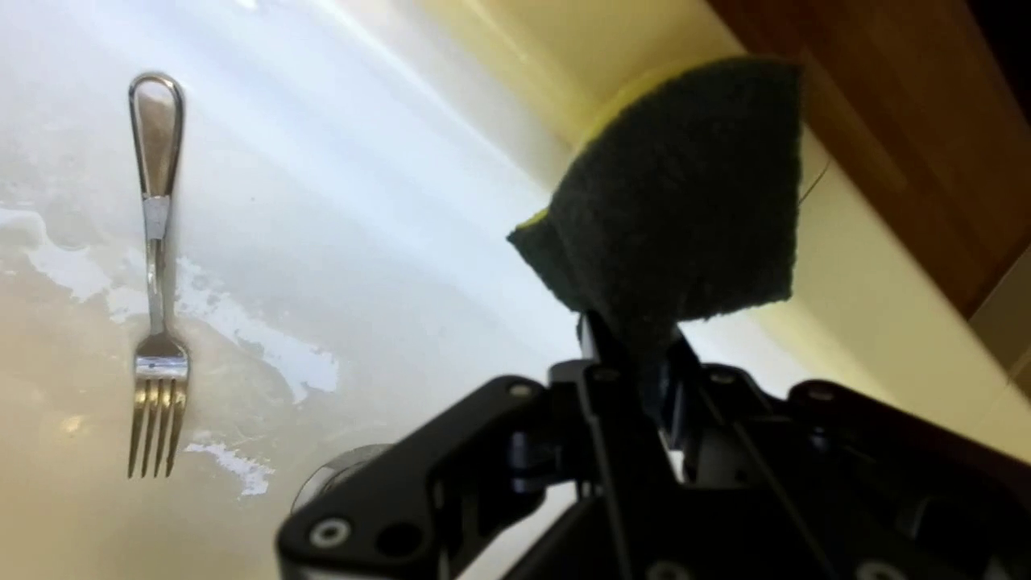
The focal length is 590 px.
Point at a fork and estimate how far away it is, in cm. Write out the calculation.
Location: (154, 281)
Edge pixels: (158, 474), (160, 73)
Apparent span = √((160 − 158)² + (474 − 73)²) = 401 px
Actual span ≈ 22.9 cm
Distance from the camera = focal length × actual span / apparent span = 590 × 22.9 / 401 = 33.7 cm
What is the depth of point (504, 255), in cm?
37.1
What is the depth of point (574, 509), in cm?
9.3
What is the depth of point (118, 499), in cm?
35.3
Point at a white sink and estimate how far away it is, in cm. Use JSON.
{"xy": [363, 242], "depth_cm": 34.7}
